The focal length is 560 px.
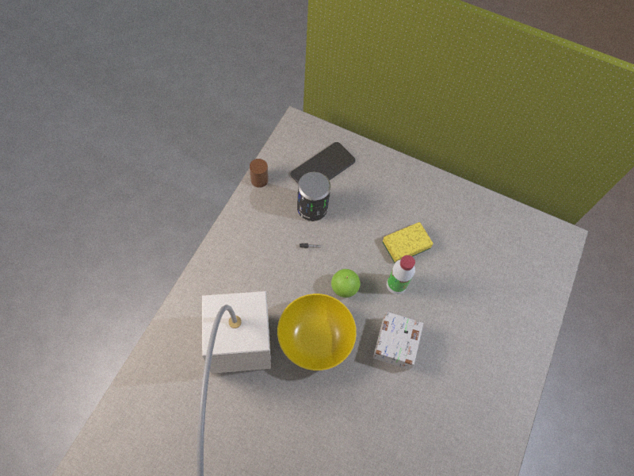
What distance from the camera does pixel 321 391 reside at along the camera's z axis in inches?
45.97

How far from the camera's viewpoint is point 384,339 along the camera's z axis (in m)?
1.175

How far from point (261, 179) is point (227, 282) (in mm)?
263

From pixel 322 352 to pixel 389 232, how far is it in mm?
335

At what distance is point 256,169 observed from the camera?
132.5 centimetres

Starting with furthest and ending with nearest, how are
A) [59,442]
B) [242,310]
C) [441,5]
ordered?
[59,442] > [441,5] > [242,310]

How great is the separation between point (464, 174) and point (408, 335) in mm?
605

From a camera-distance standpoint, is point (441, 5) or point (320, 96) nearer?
point (441, 5)

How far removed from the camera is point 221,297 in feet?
3.574

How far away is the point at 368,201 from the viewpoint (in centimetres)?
137.5

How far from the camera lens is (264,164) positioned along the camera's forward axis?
1.332 m

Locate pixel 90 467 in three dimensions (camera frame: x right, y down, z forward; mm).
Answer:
(-437, 443, 1081)

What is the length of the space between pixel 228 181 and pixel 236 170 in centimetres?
6.1

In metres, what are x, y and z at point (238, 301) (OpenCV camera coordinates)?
(-0.152, 0.124, 1.088)

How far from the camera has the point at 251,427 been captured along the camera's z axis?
1129 mm

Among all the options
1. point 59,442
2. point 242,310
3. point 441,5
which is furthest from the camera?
point 59,442

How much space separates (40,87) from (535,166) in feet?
7.219

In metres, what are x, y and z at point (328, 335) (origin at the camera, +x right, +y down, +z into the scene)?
(0.025, 0.211, 1.217)

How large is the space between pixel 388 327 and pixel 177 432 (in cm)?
48.0

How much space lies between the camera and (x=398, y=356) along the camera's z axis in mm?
1160

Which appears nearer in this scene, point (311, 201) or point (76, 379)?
point (311, 201)

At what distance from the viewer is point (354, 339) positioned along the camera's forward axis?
3.822 ft

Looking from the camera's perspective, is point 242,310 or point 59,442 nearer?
point 242,310
